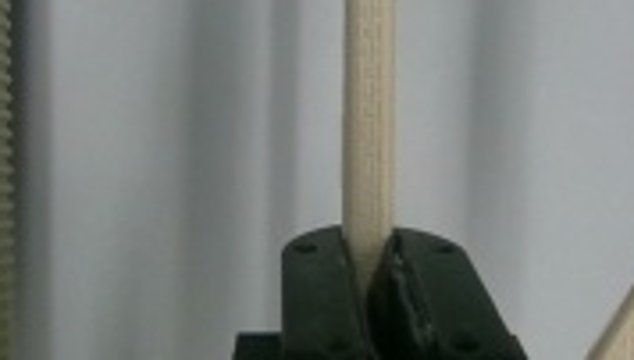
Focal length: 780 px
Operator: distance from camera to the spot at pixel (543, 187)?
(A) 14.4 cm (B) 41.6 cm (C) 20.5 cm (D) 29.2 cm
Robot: (C) 20.5 cm
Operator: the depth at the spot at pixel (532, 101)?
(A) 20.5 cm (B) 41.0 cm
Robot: (A) 20.5 cm
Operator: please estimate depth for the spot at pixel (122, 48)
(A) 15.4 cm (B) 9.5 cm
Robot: (A) 15.4 cm
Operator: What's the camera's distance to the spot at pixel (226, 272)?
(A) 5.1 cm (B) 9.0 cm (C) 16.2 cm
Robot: (C) 16.2 cm
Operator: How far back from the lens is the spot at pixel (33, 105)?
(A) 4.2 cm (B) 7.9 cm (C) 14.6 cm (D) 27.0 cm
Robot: (C) 14.6 cm
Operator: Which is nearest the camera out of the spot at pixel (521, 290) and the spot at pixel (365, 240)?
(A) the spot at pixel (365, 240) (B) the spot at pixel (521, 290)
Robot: (A) the spot at pixel (365, 240)
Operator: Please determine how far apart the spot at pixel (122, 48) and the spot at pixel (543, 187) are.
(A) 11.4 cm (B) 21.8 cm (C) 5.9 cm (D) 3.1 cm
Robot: (A) 11.4 cm
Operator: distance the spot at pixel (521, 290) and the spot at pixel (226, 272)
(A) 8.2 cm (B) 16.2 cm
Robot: (A) 8.2 cm
